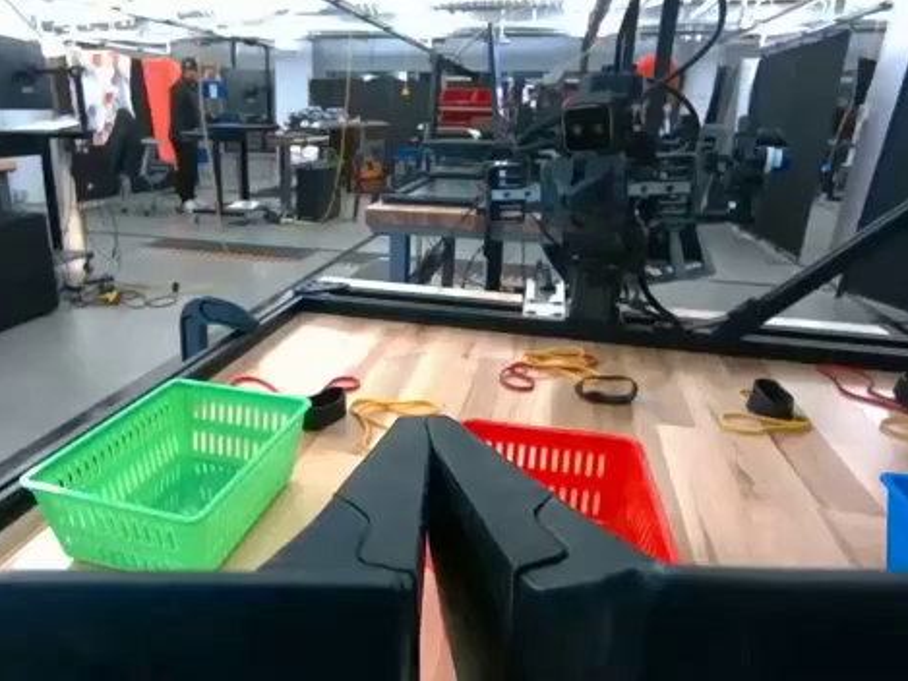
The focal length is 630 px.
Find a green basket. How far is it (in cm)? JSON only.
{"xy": [155, 490], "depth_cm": 42.5}
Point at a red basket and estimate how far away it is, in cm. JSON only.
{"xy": [589, 465], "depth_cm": 39.7}
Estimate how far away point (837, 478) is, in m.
0.452
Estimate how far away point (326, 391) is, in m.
0.549
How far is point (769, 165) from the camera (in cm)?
158.5
